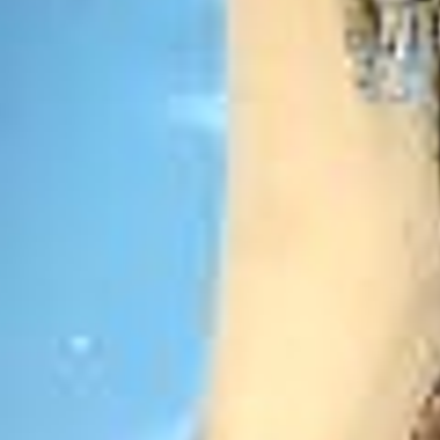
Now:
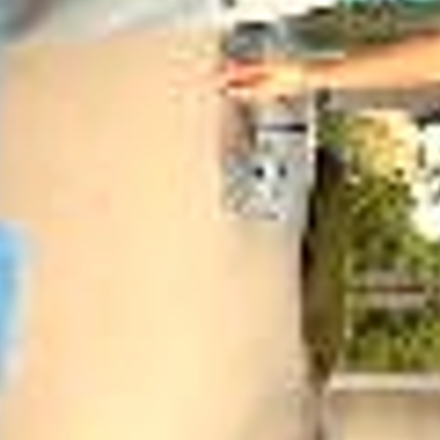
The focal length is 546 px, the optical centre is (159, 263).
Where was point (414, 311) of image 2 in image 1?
out of view
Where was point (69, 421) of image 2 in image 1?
[236, 324]
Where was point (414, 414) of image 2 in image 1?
out of view
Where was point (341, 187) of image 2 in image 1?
out of view
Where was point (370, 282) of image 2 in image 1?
out of view
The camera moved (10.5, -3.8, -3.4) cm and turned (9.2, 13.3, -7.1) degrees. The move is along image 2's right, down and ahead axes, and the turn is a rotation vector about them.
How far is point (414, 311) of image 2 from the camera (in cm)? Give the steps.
In image 1: out of view, so can't triangulate
Estimated depth ~ 629.9 cm
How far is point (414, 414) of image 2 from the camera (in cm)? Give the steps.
In image 1: out of view, so can't triangulate
Estimated depth ~ 621.1 cm
